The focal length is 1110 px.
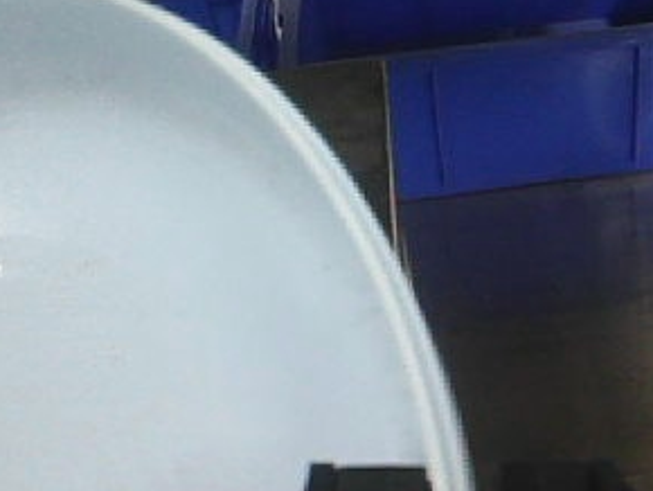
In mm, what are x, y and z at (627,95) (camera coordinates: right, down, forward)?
(277, -139, 1028)

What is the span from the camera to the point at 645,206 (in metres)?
1.06

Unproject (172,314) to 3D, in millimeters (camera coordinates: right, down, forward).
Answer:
(-22, 10, 170)

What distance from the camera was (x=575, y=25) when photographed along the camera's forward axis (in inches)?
48.72

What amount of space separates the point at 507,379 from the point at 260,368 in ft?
2.54

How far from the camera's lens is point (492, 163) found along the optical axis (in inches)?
42.79

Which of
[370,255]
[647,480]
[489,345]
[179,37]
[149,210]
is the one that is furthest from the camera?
[489,345]

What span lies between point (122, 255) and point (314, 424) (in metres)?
0.04

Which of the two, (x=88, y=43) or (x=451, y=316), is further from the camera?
(x=451, y=316)

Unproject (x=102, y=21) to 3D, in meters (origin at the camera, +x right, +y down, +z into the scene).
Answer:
(-0.029, -0.030, 0.157)

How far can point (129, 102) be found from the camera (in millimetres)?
166

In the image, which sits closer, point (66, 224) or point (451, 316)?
point (66, 224)

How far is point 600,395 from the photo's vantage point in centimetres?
88.2

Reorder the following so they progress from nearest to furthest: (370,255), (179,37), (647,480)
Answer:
(370,255) < (179,37) < (647,480)

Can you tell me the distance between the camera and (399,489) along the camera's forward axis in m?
0.11

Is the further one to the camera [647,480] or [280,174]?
[647,480]

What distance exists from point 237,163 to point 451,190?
0.96m

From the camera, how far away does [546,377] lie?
0.91 meters

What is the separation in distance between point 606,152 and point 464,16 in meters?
0.26

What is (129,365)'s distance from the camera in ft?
0.57

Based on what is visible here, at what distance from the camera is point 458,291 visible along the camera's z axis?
3.319ft

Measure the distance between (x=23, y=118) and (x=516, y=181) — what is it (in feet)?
3.12
